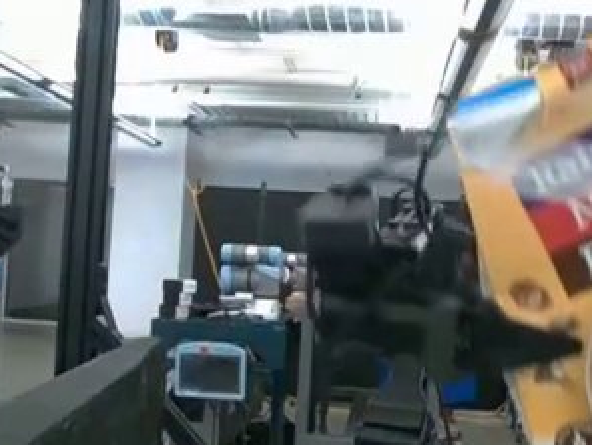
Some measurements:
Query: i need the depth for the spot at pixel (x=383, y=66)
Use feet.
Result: around 16.2 ft
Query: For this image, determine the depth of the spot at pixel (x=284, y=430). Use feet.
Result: around 8.9 ft
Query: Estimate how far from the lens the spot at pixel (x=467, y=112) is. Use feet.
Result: around 1.5 ft
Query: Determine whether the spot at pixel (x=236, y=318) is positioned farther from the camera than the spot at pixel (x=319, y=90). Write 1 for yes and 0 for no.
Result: 0
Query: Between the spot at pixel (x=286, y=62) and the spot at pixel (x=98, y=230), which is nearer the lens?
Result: the spot at pixel (x=98, y=230)
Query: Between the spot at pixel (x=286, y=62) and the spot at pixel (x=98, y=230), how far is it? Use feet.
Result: around 14.5 ft
